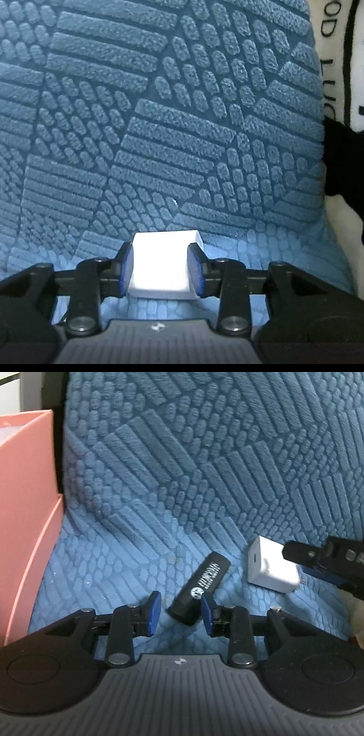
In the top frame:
[request] I want to know how far pixel (105,95) is from the camera. Give it in centimeters.
[reply] 13.1
[request] Which of the two, pixel (8,267) or pixel (23,161), is further from the camera?
[reply] pixel (8,267)
[request] please estimate depth for pixel (124,121)
Give it in centimeters.
[reply] 13.9
[request] Camera distance of pixel (178,94) (centimeters)?
[reply] 13.0
[request] Ranking pixel (267,276) and pixel (215,149) by distance from the camera, which comes out farther?
[reply] pixel (215,149)
